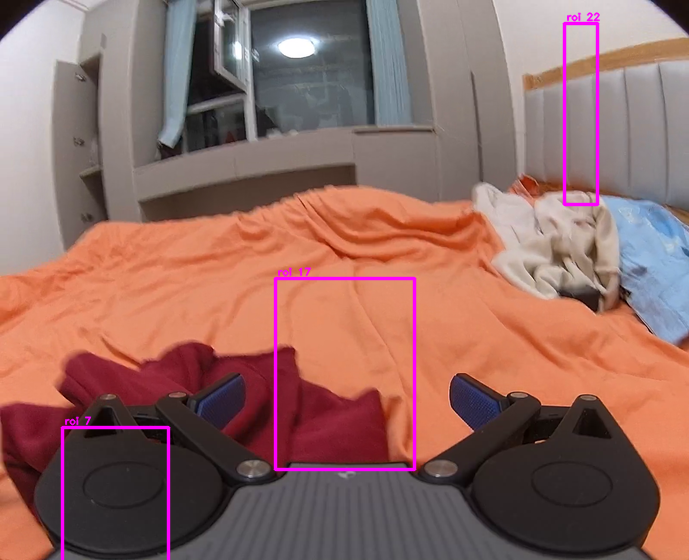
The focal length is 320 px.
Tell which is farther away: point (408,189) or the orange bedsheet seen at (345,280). point (408,189)
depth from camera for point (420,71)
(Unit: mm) 1555 mm
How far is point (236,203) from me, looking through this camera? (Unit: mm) 1817 mm
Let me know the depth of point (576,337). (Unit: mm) 298 mm
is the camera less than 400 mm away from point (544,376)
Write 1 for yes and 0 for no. 1
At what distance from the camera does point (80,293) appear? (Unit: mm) 705 mm
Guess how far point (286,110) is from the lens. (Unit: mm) 2240 mm
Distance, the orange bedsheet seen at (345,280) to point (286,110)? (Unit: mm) 2314 mm
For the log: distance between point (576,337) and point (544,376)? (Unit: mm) 76 mm
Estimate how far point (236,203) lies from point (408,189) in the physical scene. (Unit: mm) 1031 mm
